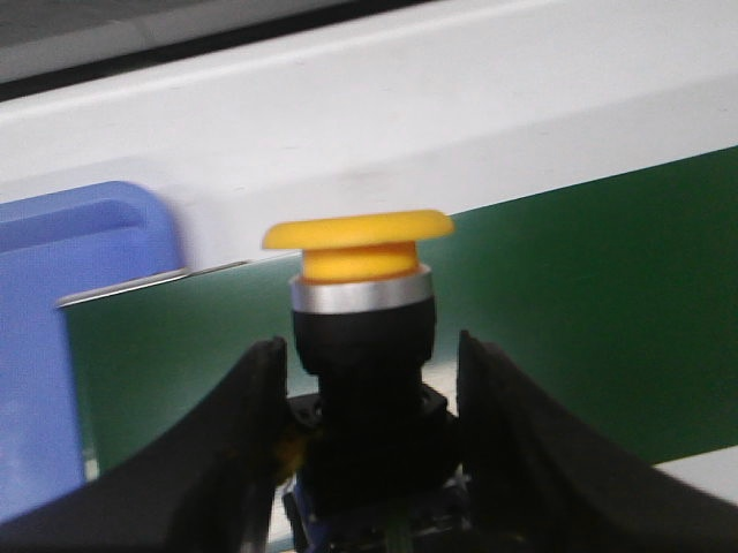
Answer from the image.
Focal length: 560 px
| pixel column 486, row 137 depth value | 40.0 cm |
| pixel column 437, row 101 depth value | 41.1 cm |
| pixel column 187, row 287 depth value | 31.5 cm |
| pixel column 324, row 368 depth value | 10.9 cm |
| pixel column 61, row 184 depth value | 40.9 cm |
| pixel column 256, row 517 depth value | 9.2 cm |
